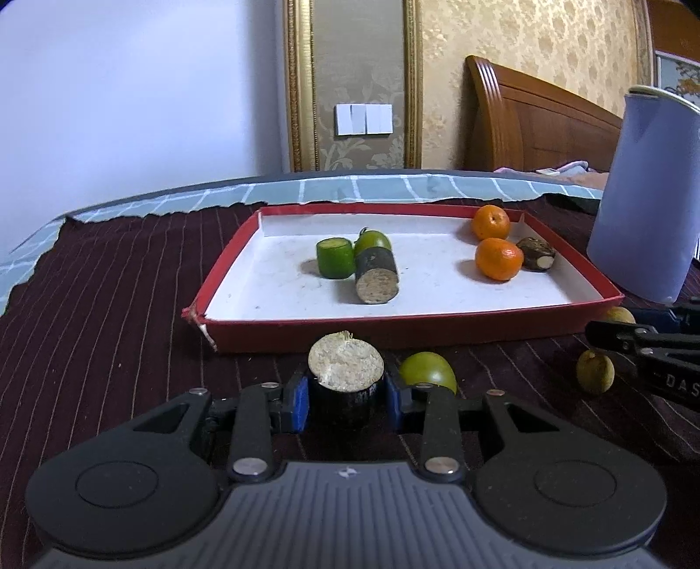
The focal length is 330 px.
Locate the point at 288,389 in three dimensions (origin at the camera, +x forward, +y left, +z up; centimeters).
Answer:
(11.2, 2.1, -3.5)

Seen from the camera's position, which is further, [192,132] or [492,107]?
[492,107]

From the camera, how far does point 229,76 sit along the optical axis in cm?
71.3

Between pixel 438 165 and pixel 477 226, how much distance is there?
0.833 metres

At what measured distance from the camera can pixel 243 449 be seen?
0.066m

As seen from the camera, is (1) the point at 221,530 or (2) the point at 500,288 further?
(2) the point at 500,288

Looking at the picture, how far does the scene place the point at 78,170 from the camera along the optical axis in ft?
2.140

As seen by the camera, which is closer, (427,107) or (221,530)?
(221,530)

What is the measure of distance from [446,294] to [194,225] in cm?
33.3

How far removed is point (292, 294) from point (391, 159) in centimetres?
79.6

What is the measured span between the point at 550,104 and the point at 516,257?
4.278ft

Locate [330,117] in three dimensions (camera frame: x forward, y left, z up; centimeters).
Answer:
(79.7, 4.3, 46.8)

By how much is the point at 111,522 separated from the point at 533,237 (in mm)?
407

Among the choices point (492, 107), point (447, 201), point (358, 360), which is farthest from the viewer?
point (492, 107)

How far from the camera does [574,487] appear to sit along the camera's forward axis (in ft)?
0.144

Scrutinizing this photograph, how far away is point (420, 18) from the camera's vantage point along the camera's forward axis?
710mm

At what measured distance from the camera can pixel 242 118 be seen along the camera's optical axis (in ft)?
2.596

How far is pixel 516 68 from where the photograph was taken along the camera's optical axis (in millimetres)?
967

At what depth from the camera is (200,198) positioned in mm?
519

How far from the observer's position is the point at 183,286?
28.2 centimetres

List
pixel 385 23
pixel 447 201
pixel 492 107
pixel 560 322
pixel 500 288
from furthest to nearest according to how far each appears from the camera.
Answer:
pixel 492 107, pixel 385 23, pixel 447 201, pixel 500 288, pixel 560 322

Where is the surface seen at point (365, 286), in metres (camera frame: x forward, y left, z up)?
(0.241, -0.014, 0.003)

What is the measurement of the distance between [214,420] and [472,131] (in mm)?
1244
